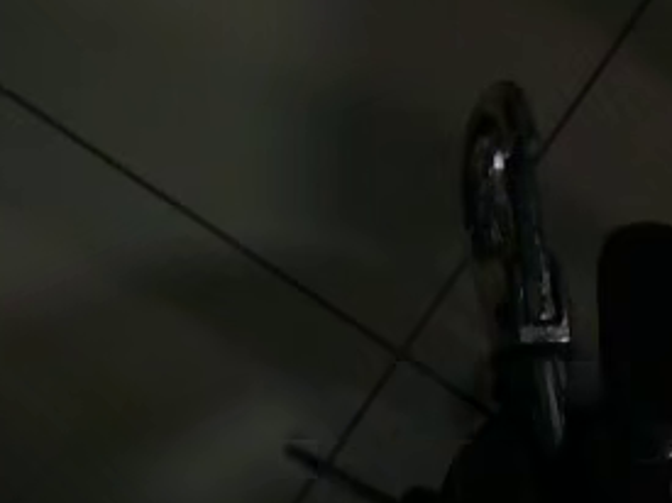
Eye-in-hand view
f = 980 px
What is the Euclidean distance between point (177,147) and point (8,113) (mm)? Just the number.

99

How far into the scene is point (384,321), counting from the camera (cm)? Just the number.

61.0

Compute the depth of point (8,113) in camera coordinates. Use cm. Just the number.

61.0

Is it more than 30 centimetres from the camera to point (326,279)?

yes

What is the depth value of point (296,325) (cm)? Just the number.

61.2

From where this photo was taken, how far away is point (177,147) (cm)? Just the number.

60.7

